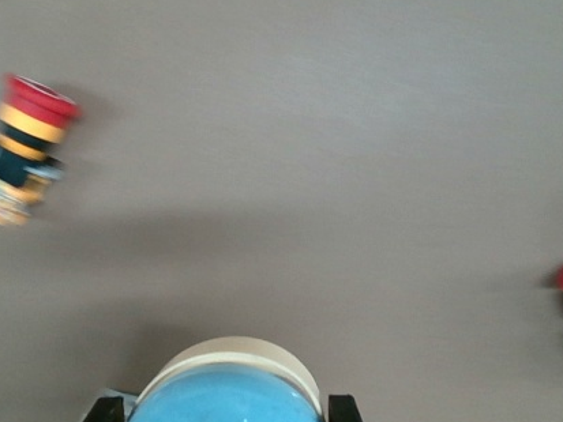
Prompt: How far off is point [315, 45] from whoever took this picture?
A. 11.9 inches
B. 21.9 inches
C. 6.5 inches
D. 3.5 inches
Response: A.

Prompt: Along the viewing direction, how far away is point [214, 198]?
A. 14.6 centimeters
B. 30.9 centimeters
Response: B.

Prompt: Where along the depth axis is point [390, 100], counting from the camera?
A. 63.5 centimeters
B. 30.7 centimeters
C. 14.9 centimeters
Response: B.

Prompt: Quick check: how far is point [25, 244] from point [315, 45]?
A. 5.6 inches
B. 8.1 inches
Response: B.

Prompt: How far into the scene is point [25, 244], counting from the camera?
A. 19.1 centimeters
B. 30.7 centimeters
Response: B.

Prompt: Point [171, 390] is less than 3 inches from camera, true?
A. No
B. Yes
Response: A.

